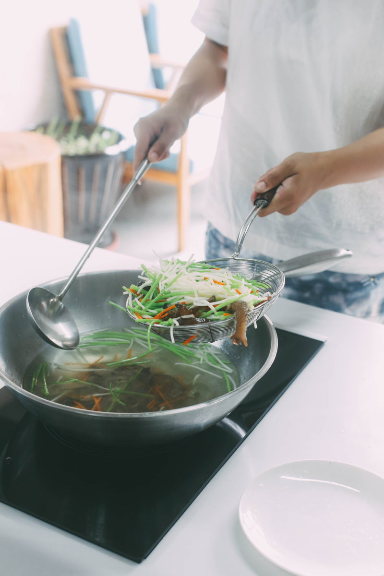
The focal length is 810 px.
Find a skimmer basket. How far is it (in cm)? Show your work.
Location: (245, 271)
Edges: (184, 341), (274, 189)
Apparent size = √((274 - 184)² + (341 - 189)²) = 177 px
Real size ≈ 23.7 cm
Depth = focal length × real size / apparent size = 810 × 23.7 / 177 = 108.5 cm
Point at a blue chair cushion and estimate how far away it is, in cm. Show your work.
Location: (79, 67)
Edges: (71, 18), (91, 123)
Apparent size = √((91 - 71)² + (123 - 18)²) = 107 px
Real size ≈ 45.8 cm
Depth = focal length × real size / apparent size = 810 × 45.8 / 107 = 346.7 cm
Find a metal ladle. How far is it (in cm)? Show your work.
Location: (52, 305)
Edges: (42, 336), (146, 158)
Apparent size = √((146 - 42)² + (336 - 158)²) = 206 px
Real size ≈ 27.9 cm
Depth = focal length × real size / apparent size = 810 × 27.9 / 206 = 109.7 cm
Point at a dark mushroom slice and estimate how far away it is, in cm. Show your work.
Location: (239, 321)
Edges: (239, 300), (239, 343)
Apparent size = 343 - 300 = 43 px
Real size ≈ 5.3 cm
Depth = focal length × real size / apparent size = 810 × 5.3 / 43 = 99.8 cm
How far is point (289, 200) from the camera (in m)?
1.171
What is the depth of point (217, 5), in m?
1.418
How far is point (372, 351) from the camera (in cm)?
116.2
